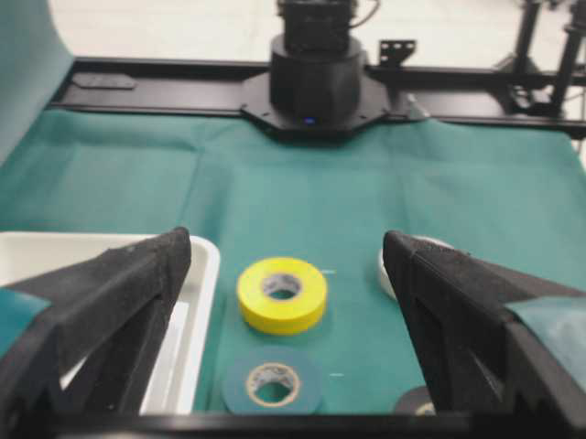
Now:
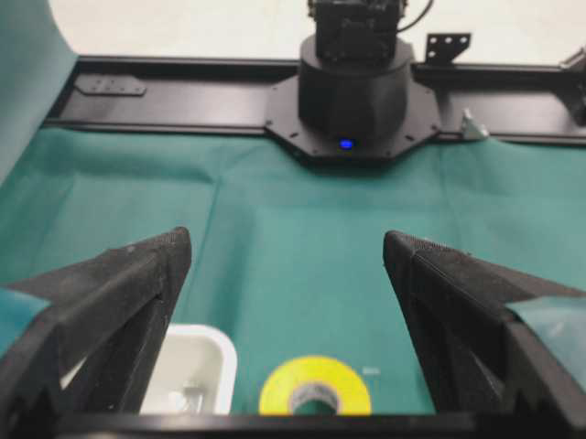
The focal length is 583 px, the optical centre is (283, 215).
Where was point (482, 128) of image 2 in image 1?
[424, 111]
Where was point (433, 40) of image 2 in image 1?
[385, 46]
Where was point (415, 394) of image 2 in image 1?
[363, 287]
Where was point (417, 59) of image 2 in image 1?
[371, 62]
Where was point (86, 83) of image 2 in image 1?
[82, 79]
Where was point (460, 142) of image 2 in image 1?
[406, 122]
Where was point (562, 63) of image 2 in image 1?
[494, 66]
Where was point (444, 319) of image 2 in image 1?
on the gripper
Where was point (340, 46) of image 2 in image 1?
[304, 39]
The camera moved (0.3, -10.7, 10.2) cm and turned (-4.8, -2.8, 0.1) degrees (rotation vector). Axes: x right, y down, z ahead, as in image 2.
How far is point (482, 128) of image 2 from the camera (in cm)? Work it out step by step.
Match in image 1: (424, 111)
Lens distortion: small
Corrected for the turn = (424, 111) rotated by (4.8, 2.8, -0.1) degrees = (457, 58)
Shift in y = 58 - 128 = -70 px
Pixels from centre = 58 - 215 = -157 px
Depth = (focal length × move down - pixels from centre × move ahead) / shift = (583 × (-10.7) - (-157) × 10.2) / (-70) = (-6238.1 - (-1601.4)) / (-70) = -4636.7 / (-70) = 66.2 cm
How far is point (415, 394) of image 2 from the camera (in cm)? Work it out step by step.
Match in image 1: (363, 287)
Lens distortion: small
Corrected for the turn = (363, 287) rotated by (4.8, 2.8, -0.1) degrees = (392, 238)
Shift in y = 238 - 394 = -156 px
Pixels from centre = 238 - 215 = 23 px
Depth = (focal length × move down - pixels from centre × move ahead) / shift = (583 × (-10.7) - 23 × 10.2) / (-156) = (-6238.1 - 234.6) / (-156) = -6472.7 / (-156) = 41.5 cm
